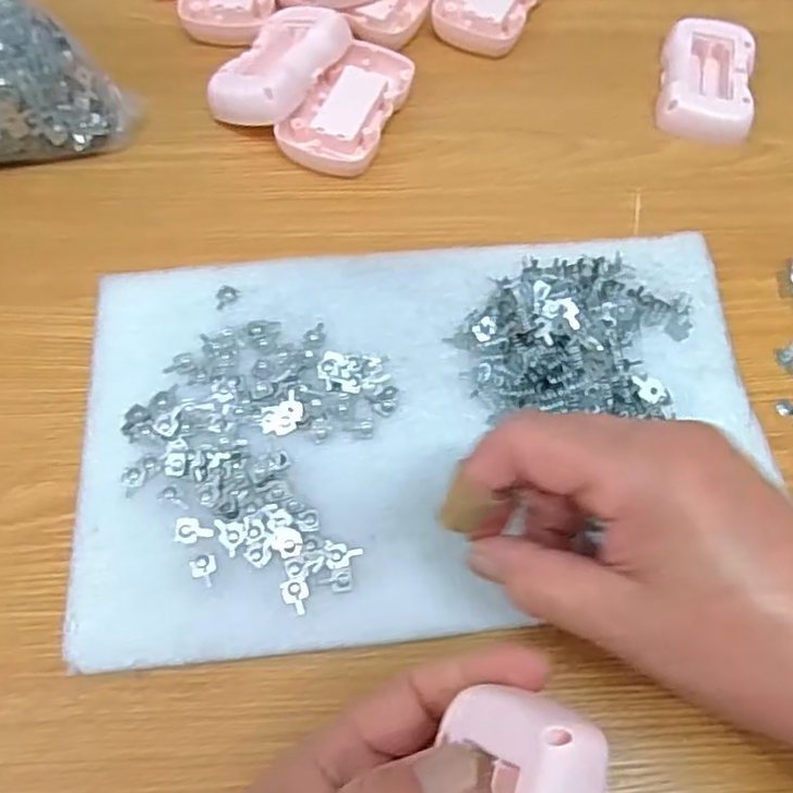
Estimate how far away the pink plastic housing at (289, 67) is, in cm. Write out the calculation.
Endpoints: (222, 122), (334, 11)
True size ~ 8.7 cm
Size in the image = sqrt((334 - 222)**2 + (122 - 11)**2) = 158 px
Focal length ~ 690 px
Distance from the camera = focal length * true size / size in the image = 690 * 8.7 / 158 = 38.0 cm
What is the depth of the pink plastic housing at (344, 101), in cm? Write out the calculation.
Endpoints: (403, 54), (302, 166)
True size ~ 8.4 cm
Size in the image = sqrt((403 - 302)**2 + (166 - 54)**2) = 151 px
Distance from the camera = focal length * true size / size in the image = 690 * 8.4 / 151 = 38.4 cm
